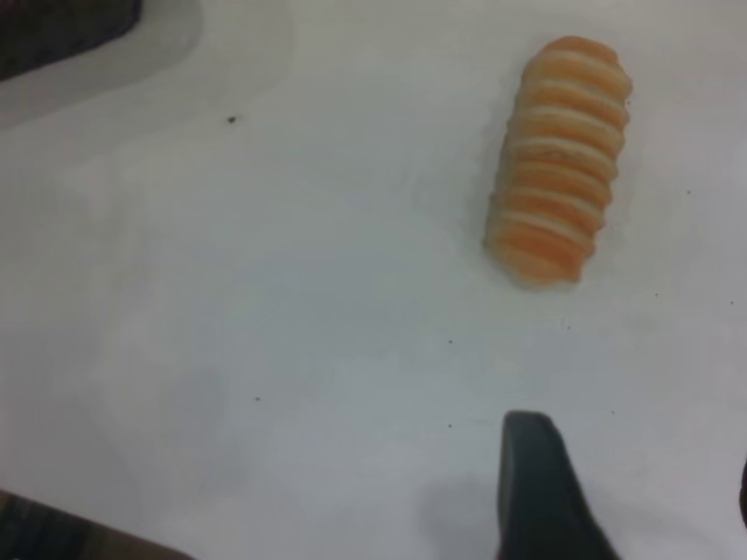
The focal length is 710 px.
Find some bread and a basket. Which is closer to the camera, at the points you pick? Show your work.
Bread: at (559, 163), depth ≈ 38.1 cm
Basket: at (58, 28), depth ≈ 44.5 cm
Depths: 38.1 < 44.5
Closer to the camera: bread
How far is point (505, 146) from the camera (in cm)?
40.5
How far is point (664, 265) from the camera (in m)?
0.407
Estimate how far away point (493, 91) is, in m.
0.441
